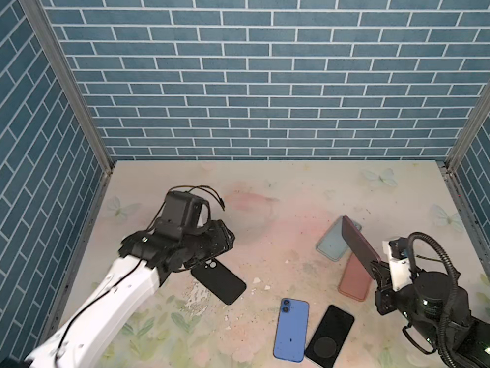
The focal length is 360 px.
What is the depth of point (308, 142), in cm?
120.6
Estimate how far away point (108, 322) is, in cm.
46.2
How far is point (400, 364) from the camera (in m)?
0.84
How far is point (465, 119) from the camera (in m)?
1.14
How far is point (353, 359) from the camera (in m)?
0.84
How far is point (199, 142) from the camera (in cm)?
120.6
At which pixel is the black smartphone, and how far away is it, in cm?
(330, 334), 87.0 cm
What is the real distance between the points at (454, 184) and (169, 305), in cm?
100.2
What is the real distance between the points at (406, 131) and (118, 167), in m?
0.97
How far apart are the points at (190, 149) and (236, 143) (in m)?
0.16
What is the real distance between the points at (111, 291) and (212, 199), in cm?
23.5
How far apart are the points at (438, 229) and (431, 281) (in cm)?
59.2
